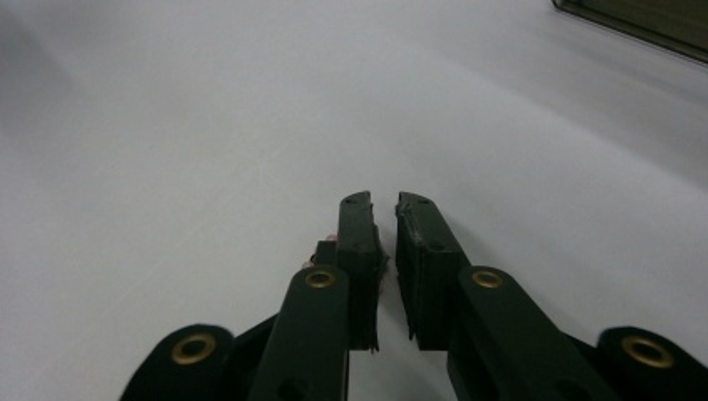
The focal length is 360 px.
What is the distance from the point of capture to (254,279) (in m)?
0.119

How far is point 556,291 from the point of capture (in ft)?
0.335

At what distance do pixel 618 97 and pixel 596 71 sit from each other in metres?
0.013

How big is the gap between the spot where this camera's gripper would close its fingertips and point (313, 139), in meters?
0.047

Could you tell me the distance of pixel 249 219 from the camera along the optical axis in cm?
12.9

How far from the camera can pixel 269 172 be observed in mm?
136

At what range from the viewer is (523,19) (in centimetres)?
14.7

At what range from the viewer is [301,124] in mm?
143

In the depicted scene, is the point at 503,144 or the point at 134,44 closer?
the point at 503,144

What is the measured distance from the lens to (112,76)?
0.577 ft

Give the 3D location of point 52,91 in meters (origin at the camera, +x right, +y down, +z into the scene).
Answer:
(-0.149, -0.054, 0.178)

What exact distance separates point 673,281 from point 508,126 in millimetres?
65

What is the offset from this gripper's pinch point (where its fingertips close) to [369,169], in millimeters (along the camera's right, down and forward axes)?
(-3, -17, 17)

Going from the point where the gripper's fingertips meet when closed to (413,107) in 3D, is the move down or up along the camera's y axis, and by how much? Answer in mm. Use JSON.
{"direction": "up", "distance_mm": 41}

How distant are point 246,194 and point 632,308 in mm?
124

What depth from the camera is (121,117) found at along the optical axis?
0.533 ft

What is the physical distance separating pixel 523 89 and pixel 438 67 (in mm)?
33

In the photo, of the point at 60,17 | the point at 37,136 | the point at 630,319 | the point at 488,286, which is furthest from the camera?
the point at 60,17

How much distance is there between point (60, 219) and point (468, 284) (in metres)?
0.158

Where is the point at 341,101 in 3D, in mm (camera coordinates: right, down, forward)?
(-5, -39, 144)

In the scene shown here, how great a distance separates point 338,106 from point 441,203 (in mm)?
57

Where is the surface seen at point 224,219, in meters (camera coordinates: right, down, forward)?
(-0.046, 0.007, 0.130)

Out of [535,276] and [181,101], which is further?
[181,101]

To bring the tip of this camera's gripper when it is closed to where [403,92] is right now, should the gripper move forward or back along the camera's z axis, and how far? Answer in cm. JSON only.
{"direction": "forward", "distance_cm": 2.9}

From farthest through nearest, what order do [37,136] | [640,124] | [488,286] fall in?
1. [37,136]
2. [640,124]
3. [488,286]

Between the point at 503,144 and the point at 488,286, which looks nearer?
the point at 488,286

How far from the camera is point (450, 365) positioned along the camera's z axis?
7.2cm
